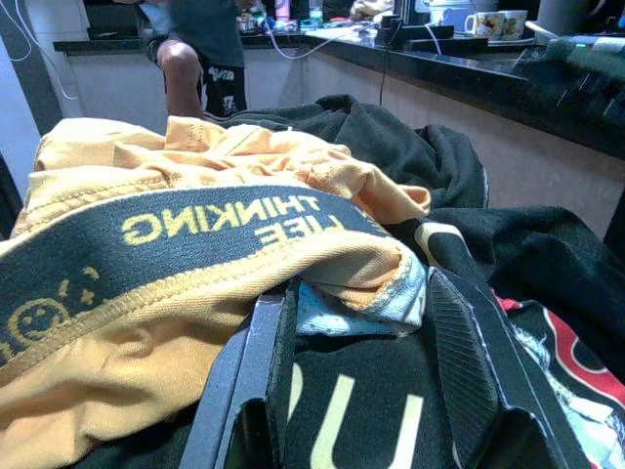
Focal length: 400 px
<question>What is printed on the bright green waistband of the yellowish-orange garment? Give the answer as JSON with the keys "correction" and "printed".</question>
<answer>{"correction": "The waistband is dark, not bright green.", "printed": "Yellow lettering that includes the word THINKING, and a smiley-like face"}</answer>
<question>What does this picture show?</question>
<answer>A gripper with two dark fingers reaches into a pile of clothes, including a yellowish-orange garment and dark ones, with a person and a cluttered dark countertop in the background.</answer>
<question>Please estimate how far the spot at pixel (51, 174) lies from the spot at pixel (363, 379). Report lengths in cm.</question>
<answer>12.5</answer>
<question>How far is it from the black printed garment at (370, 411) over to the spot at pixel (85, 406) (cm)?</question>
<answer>7.2</answer>
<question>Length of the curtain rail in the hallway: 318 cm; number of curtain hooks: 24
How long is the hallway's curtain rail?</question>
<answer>318 cm</answer>
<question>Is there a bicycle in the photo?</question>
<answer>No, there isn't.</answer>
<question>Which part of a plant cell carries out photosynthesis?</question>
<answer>The chloroplast</answer>
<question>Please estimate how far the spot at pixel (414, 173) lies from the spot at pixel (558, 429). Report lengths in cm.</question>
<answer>19.8</answer>
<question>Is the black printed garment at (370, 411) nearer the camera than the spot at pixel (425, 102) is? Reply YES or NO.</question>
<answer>YES</answer>
